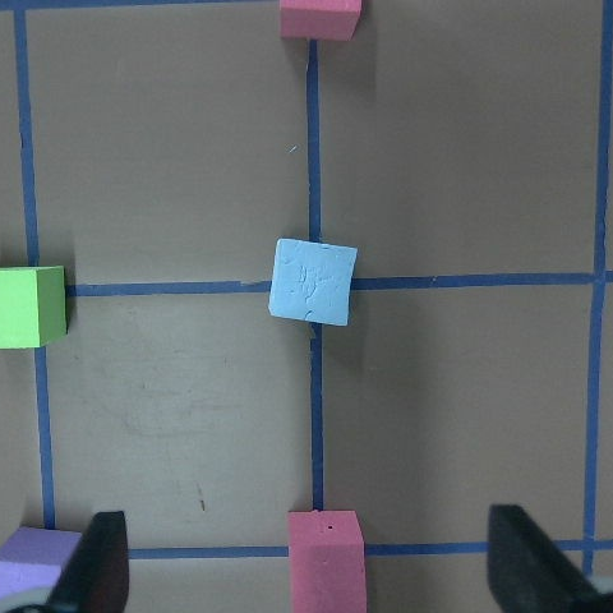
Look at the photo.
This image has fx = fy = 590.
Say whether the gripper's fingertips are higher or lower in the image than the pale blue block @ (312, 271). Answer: Lower.
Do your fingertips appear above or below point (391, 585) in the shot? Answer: Above.
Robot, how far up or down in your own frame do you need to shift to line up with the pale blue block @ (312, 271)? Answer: Up by 2.1 inches.
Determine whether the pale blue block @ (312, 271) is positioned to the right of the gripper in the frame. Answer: Yep.
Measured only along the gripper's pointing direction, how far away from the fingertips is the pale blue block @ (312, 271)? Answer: About 11.5 inches.
